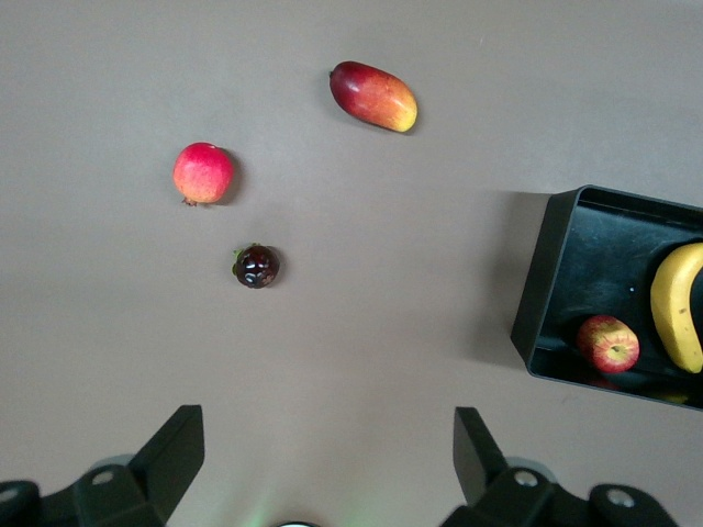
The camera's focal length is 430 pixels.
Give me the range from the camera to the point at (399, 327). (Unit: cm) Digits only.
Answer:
63.4
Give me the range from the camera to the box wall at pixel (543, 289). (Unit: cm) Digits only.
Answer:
54.3
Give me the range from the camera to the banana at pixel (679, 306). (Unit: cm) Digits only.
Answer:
56.0
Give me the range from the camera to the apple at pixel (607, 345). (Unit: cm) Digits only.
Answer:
55.4
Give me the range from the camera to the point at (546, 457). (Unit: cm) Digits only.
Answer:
65.9
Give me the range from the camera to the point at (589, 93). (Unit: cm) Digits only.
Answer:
56.5
